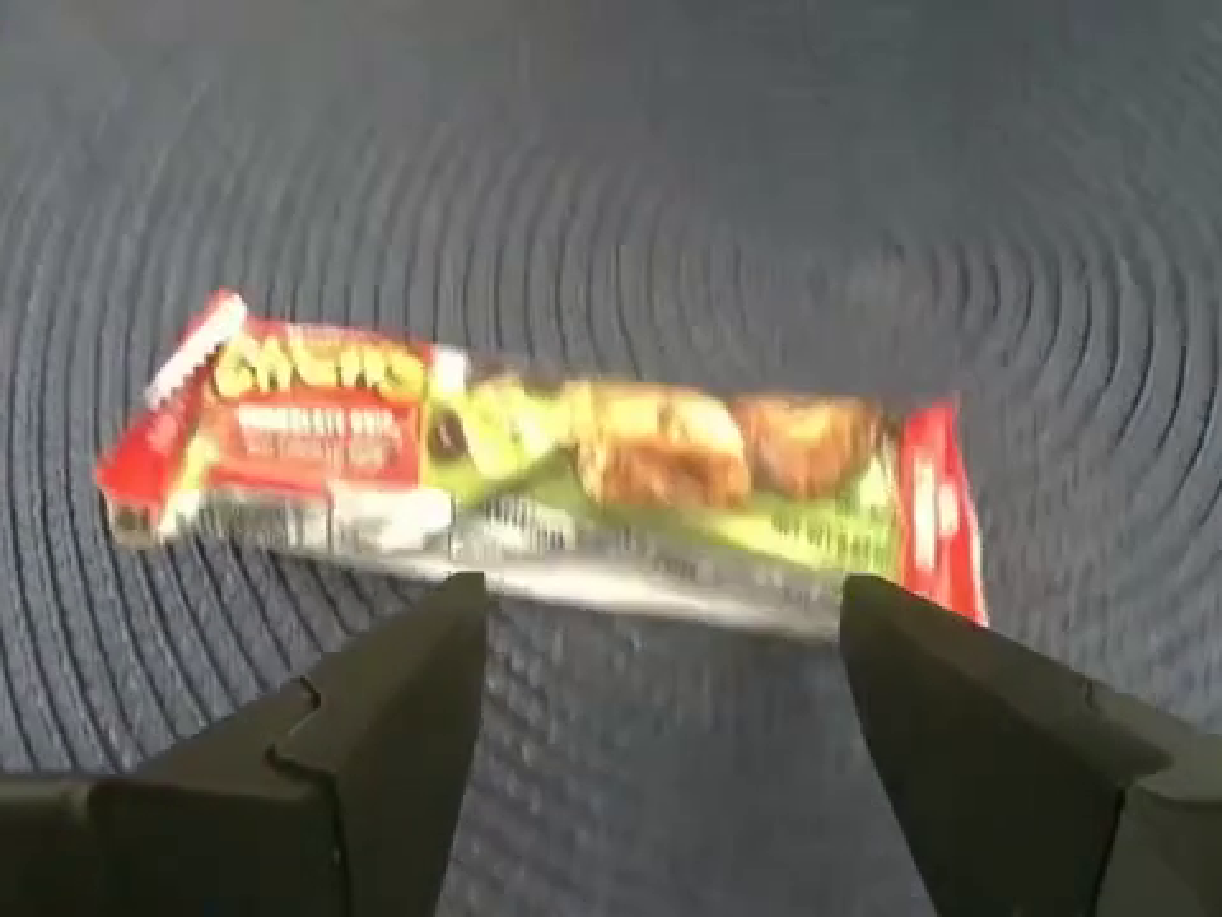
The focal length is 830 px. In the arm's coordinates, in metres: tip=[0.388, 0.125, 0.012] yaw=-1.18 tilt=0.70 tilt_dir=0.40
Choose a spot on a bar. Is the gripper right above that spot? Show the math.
Bar: pixel (538, 459)
Spot straight below the gripper: (656, 631)
Gap right in the image ≈ -0.017 m
Gap up in the image ≈ 0.023 m
Image right, in the arm's axes = (cos(yaw), sin(yaw)) = (cos(-1.18), sin(-1.18)) = (0.381, -0.925)
Image up, in the arm's axes = (-sin(yaw), cos(yaw)) = (0.925, 0.381)
Move = gap right · image right + gap up · image up = -0.017 · (0.381, -0.925) + 0.023 · (0.925, 0.381) = (0.015, 0.024) m
Target = tip + move = (0.388, 0.125) + (0.015, 0.024) = (0.403, 0.149) m
Distance to move = √(0.015² + 0.024²) = 0.028 m
Lined up (within 0.02 m)? 0.028 ≥ 0.02, so no
